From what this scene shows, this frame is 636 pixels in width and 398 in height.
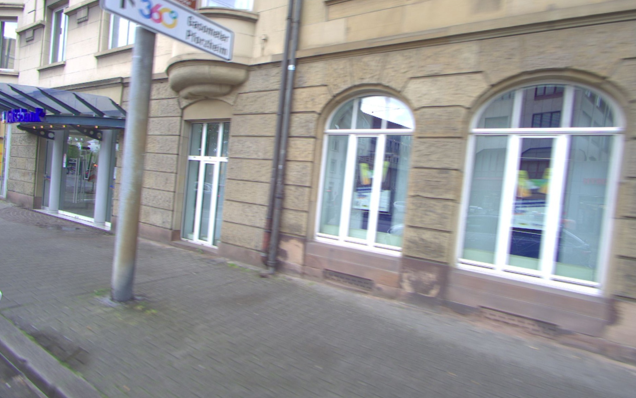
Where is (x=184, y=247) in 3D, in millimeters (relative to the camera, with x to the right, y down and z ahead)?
(-2741, 946, 6949)

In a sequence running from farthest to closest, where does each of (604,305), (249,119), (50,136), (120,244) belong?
1. (50,136)
2. (120,244)
3. (249,119)
4. (604,305)

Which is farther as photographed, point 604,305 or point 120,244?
point 120,244

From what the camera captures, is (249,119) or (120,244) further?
(120,244)

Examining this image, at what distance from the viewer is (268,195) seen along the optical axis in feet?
19.2

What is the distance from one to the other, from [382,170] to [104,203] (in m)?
7.82

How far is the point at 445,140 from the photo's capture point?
4.38m

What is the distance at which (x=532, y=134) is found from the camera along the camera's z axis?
4002 mm

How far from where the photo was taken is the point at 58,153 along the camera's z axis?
10.5 meters

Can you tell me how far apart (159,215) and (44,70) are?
756cm

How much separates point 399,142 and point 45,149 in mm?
11716

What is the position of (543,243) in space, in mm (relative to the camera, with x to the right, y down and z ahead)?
(2870, 550, 4290)

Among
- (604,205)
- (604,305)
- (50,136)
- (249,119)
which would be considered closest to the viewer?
(604,305)

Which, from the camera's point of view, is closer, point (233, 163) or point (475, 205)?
point (475, 205)

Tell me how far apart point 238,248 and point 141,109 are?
3068mm

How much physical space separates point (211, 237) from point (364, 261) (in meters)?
3.50

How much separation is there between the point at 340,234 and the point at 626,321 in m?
3.42

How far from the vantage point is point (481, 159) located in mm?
4677

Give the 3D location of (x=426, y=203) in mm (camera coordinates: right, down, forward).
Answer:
(1421, 62, 4441)

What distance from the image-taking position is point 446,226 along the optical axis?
14.0ft

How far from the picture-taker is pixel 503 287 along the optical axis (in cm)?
393

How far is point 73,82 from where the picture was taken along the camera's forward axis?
989cm

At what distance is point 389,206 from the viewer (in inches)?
212
